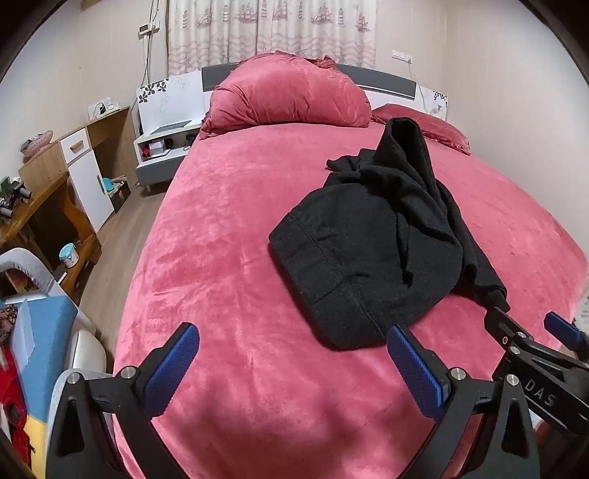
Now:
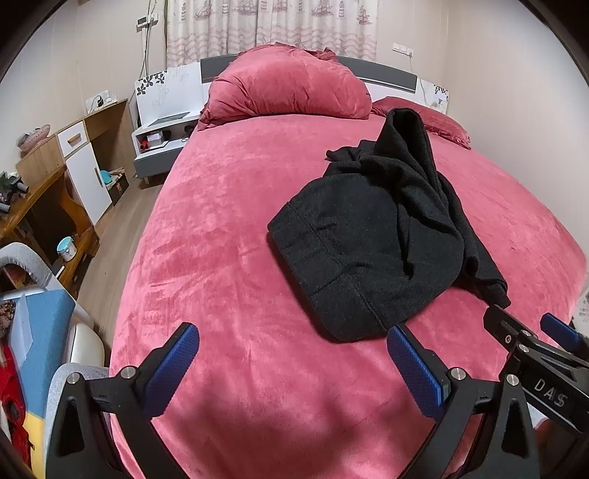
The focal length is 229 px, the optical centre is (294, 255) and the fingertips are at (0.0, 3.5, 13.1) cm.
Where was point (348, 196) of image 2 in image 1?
[348, 206]
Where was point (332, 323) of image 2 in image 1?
[332, 331]
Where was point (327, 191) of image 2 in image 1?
[327, 202]
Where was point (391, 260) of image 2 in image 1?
[390, 269]
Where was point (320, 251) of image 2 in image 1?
[320, 261]
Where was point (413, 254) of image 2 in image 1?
[412, 262]
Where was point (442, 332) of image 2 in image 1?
[441, 338]
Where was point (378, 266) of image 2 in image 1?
[377, 275]
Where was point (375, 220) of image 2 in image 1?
[374, 229]
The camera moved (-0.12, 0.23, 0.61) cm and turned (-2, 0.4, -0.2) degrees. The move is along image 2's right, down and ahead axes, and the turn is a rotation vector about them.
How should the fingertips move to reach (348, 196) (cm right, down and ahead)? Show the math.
Match in image 1: (348, 206)
Lens distortion: small
With the camera's turn undone = (348, 206) rotated by (2, -0.4, 0.2) degrees = (347, 198)
Disparity in y = 198 - 196 = 2 px, too small to triangulate
Depth ≈ 32.3 cm
Right of the camera ≈ 8.0 cm
Down from the camera ≈ -8.7 cm
Offset = (right, down, depth) - fingertips = (8.0, -8.7, 32.3) - (0.0, 3.5, 13.1) = (8.0, -12.2, 19.2) cm
Would closing now pinch that exact spot? no
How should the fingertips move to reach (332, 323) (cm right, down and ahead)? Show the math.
Match in image 1: (332, 331)
Lens distortion: small
With the camera's turn undone = (332, 331) rotated by (2, -0.4, 0.2) degrees = (330, 322)
Disparity in x = 330 - 332 = -2 px, too small to triangulate
Depth ≈ 23.4 cm
Right of the camera ≈ 4.1 cm
Down from the camera ≈ 7.2 cm
Offset = (right, down, depth) - fingertips = (4.1, 7.2, 23.4) - (0.0, 3.5, 13.1) = (4.1, 3.7, 10.3) cm
Would closing now pinch that exact spot? no
